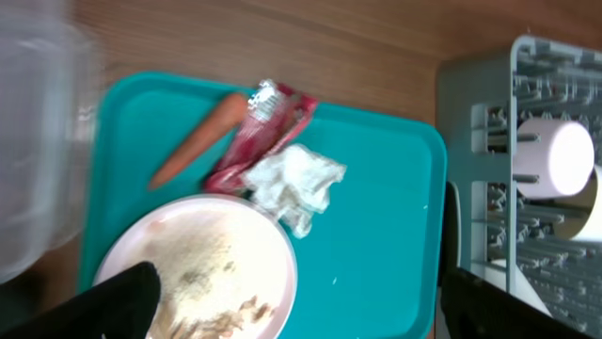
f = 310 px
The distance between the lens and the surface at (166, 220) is 29 cm.
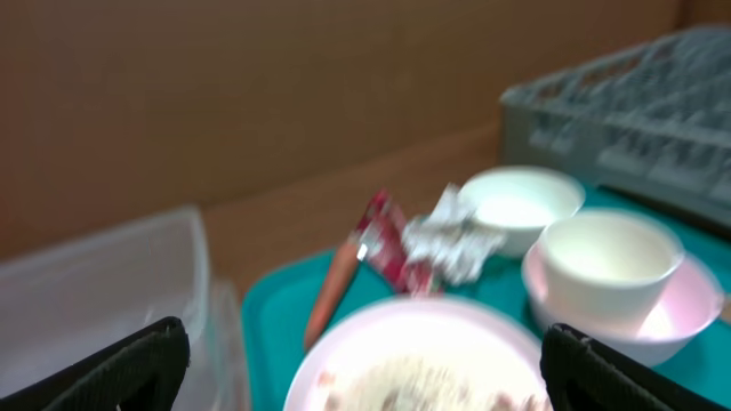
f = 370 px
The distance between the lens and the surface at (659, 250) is 29 cm.
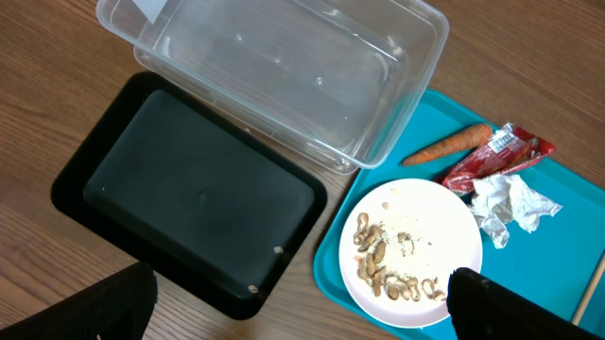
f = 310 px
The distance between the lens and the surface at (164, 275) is 36 cm.
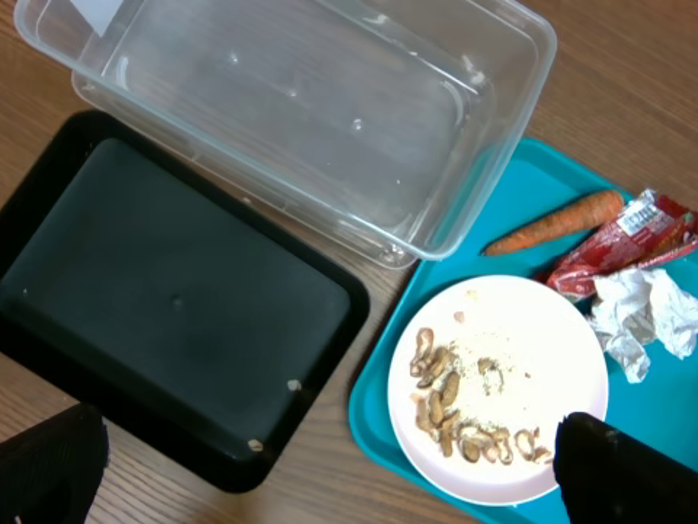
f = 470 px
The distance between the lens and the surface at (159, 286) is 38 cm.
